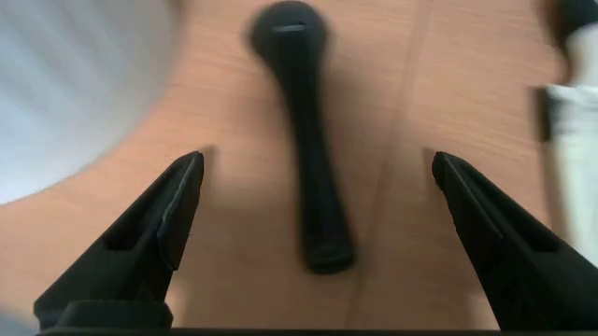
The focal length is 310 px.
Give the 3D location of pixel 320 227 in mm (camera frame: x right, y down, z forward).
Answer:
(9, 24, 128)

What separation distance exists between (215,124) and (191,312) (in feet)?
0.277

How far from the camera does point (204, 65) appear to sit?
16.4 cm

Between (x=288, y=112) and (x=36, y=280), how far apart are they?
5.08 inches

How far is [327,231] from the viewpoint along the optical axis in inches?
5.00

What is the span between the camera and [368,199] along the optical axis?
5.55 inches

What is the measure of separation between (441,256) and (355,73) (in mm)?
104

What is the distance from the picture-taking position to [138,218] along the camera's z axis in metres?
0.085

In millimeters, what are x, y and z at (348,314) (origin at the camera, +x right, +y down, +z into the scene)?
(19, 56, 118)

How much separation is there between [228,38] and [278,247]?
0.118m

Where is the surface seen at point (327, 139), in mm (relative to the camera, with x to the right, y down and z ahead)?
(14, -15, 150)

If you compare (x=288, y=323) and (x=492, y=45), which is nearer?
(x=288, y=323)

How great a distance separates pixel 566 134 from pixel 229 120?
0.160 metres

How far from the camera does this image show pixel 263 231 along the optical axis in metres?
0.132

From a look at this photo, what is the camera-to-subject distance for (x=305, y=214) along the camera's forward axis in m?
0.131

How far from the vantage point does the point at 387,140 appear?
6.13 inches

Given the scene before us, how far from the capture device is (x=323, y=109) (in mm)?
159

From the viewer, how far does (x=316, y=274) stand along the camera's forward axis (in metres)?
0.125

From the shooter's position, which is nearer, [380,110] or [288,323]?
[288,323]

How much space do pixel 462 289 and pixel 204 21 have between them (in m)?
0.187
